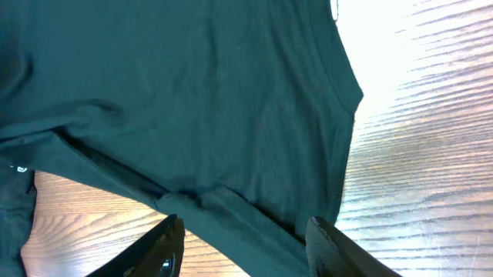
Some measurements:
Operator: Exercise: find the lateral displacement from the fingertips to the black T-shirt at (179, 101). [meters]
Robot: 0.078m to the left
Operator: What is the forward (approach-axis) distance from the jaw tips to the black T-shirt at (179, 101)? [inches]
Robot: approx. 8.4in
